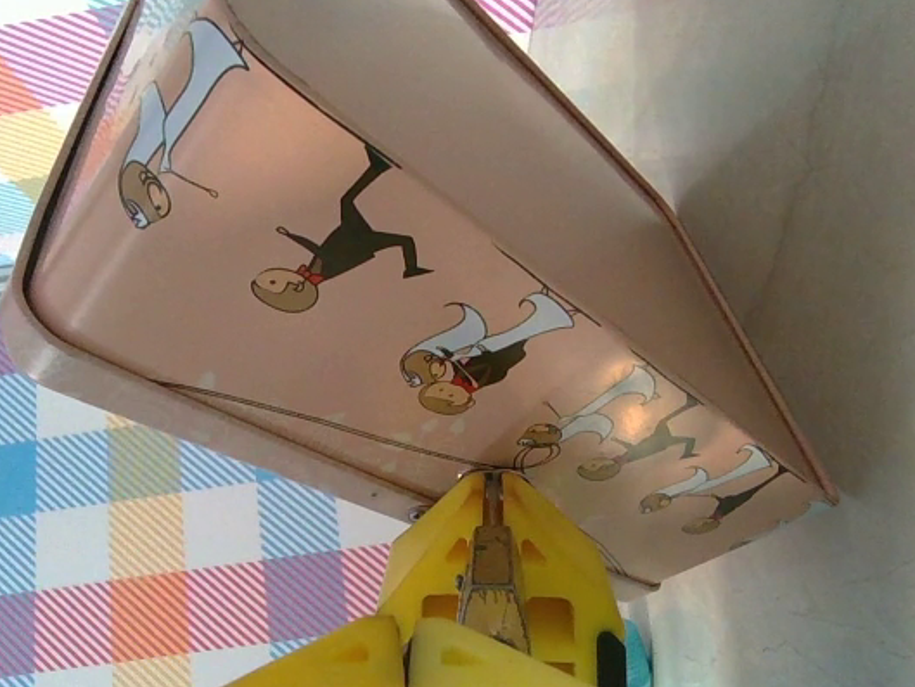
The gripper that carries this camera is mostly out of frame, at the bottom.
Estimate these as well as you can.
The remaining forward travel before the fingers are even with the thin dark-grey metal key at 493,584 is 0.027 meters.
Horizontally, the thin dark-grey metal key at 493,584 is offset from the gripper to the right.
